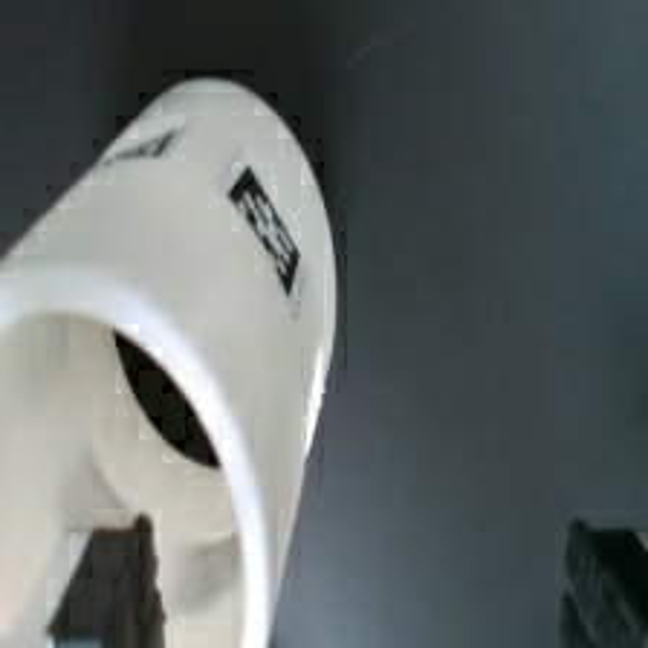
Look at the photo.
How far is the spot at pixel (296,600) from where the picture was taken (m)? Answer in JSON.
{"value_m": 0.193}
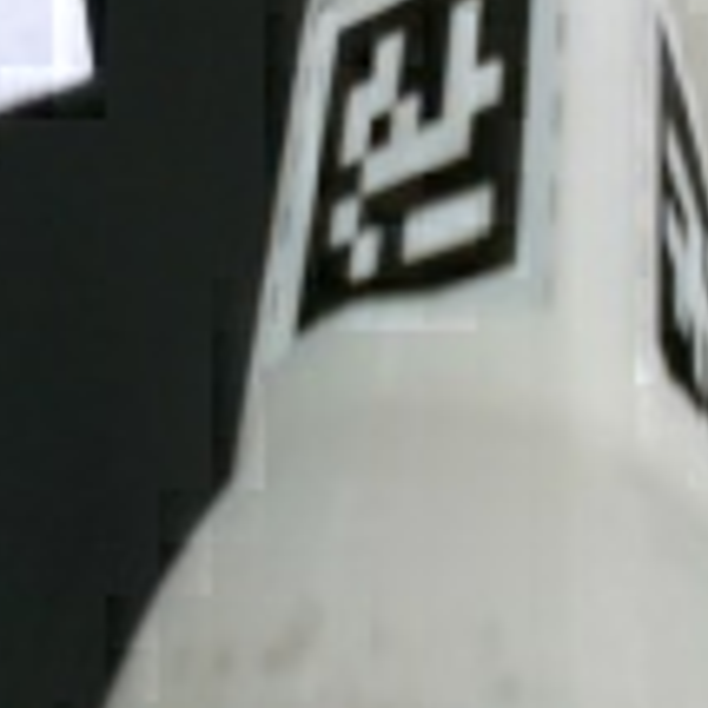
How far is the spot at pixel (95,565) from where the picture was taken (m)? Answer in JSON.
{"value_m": 0.205}
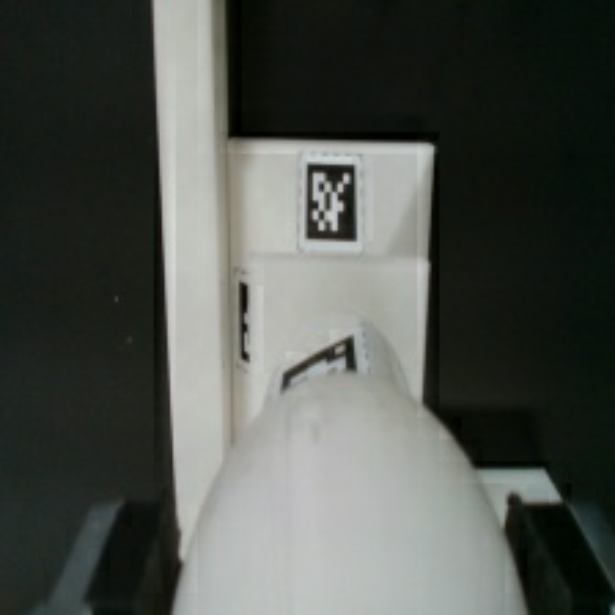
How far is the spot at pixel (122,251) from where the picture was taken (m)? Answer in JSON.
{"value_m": 0.194}
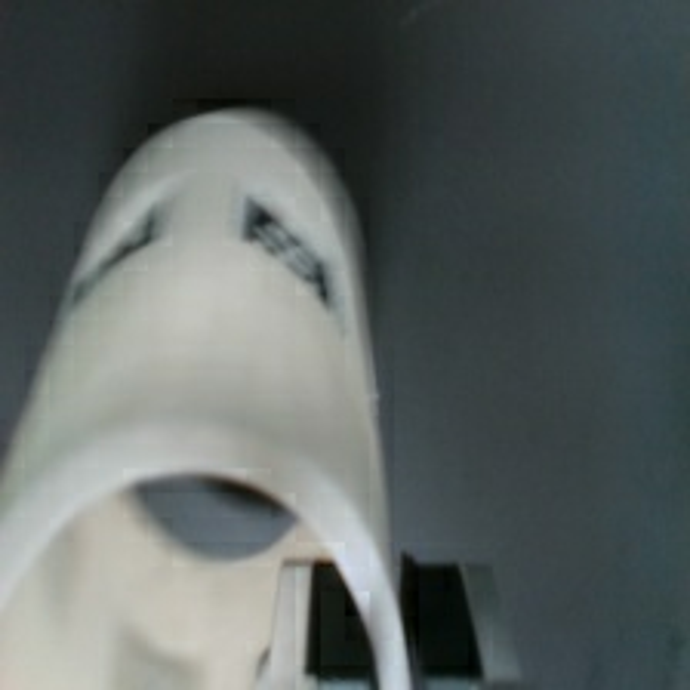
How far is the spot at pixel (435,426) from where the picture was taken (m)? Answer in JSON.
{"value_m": 0.171}
